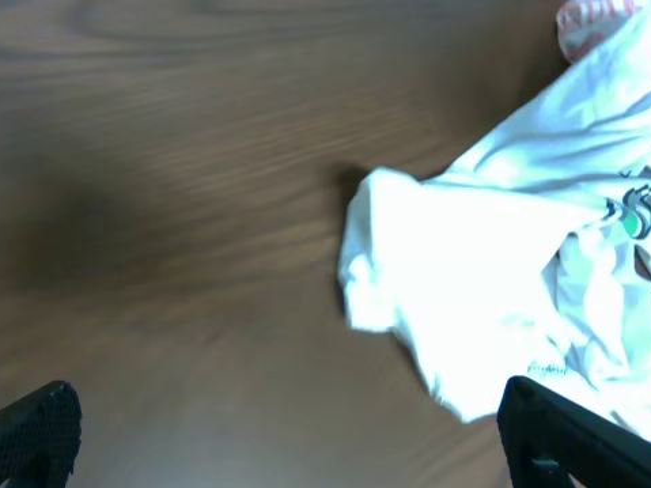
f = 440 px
Q: Where does the white fabric seen at (x=487, y=271) sit laterally compared with the fingertips in centimetres? Round it. Leave out the unit. Use signs: + is left.
A: -16
Q: Along the direction of approach, how far does the white fabric seen at (x=487, y=271) lie ahead of the tips in centimetres? Round it. Leave out the unit.
A: 23
